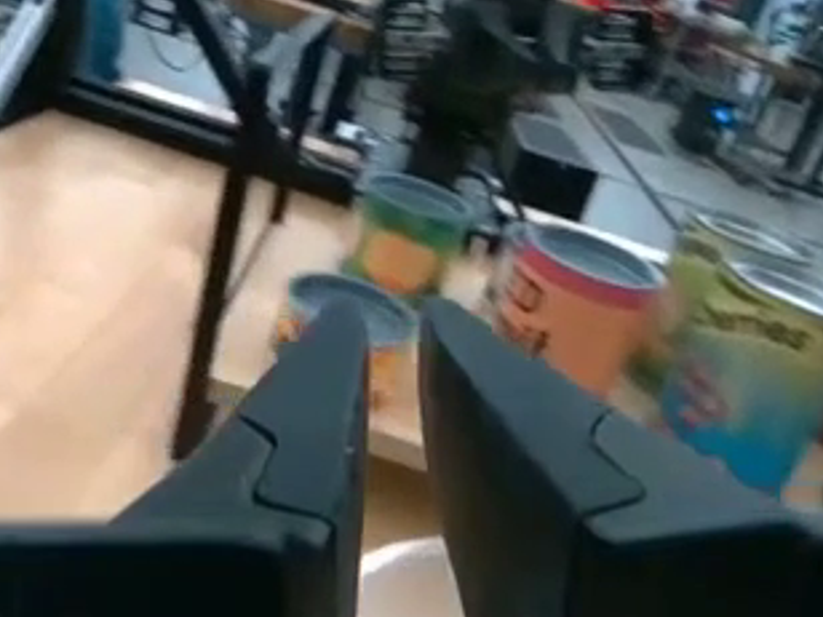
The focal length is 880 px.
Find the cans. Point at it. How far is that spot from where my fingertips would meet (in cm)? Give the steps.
Where the fingertips would meet: at (402, 351), depth ~ 10.9 cm
Cans: at (575, 324), depth ~ 38.0 cm
Ahead = object depth - fingertip depth = 38.0 - 10.9 = 27.1 cm
Right of the fingertips ~ 10.2 cm
Down from the fingertips ~ 3.4 cm
Distance = sqrt(ahead**2 + right**2 + down**2) = sqrt(27.1**2 + 10.2**2 + 3.4**2) = 29.2 cm
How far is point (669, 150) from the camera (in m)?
4.476
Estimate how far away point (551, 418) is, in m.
0.075
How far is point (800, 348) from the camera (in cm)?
37.2
